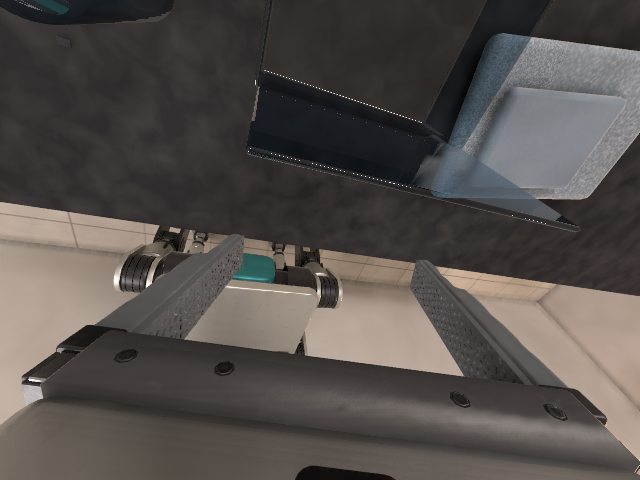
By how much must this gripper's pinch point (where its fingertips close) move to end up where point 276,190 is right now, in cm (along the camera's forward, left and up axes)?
(25.8, 8.0, 10.1)

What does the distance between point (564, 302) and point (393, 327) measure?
60.19 inches

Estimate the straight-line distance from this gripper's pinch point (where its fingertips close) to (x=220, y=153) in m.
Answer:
0.298

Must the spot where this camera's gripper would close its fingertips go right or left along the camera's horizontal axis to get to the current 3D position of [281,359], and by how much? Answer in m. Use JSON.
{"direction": "left", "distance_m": 0.017}

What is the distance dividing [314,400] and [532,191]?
0.610m

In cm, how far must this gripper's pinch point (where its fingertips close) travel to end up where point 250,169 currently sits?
28.7

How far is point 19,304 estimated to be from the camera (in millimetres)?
1060

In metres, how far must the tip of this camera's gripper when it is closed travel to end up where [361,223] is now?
0.340

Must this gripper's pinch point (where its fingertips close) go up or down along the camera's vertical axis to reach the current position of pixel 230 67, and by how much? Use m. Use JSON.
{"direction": "up", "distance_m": 0.236}

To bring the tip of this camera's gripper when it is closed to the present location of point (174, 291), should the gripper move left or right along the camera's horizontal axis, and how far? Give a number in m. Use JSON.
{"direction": "left", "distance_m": 0.068}

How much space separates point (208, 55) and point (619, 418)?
2505mm

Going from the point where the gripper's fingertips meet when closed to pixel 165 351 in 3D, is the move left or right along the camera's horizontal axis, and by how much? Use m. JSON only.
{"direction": "left", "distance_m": 0.046}

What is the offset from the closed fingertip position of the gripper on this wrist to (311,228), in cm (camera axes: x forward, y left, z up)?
(31.9, 2.3, 3.9)

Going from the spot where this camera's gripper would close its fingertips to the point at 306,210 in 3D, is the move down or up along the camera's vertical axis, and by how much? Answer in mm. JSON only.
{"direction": "up", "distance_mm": 70}

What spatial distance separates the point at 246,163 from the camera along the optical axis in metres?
0.429

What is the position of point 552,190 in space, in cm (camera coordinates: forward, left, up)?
(51.3, -43.6, 9.3)

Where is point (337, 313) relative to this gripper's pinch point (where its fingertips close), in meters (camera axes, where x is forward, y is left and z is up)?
(1.304, -0.090, -0.389)

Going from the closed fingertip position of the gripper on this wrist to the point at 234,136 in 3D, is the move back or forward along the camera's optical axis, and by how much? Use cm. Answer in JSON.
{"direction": "forward", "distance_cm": 19.4}

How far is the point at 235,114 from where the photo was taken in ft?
1.257

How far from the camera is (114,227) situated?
50.99 inches
